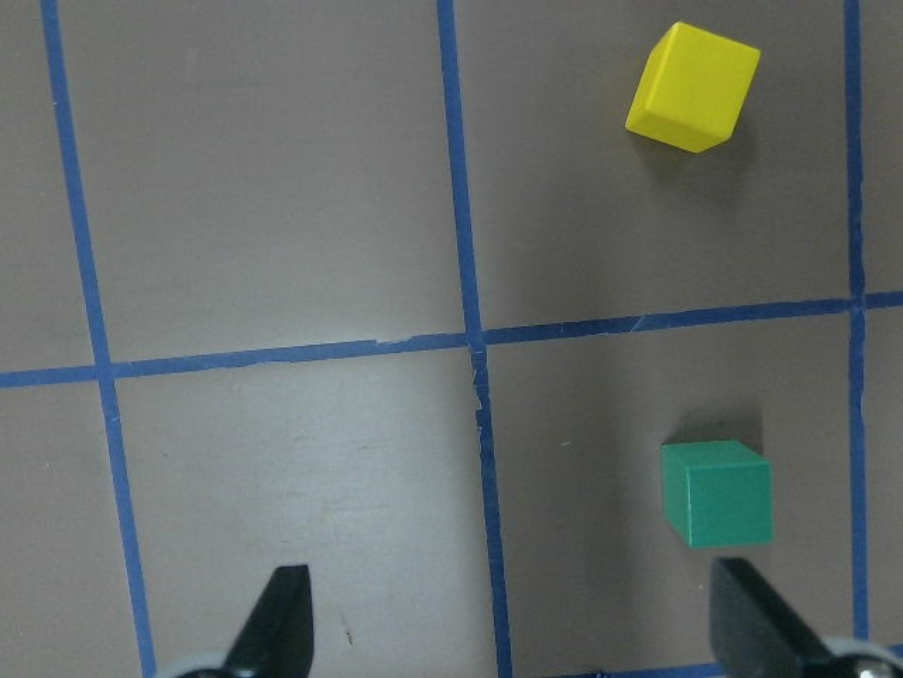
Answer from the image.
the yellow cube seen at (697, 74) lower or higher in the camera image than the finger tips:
higher
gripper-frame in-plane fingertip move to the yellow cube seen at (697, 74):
right: 0.115 m / up: 0.177 m
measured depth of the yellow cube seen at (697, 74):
0.348 m
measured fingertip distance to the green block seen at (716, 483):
0.253 m
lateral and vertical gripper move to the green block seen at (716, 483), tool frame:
right: 0.134 m / down: 0.047 m
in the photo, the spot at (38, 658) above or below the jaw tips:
below
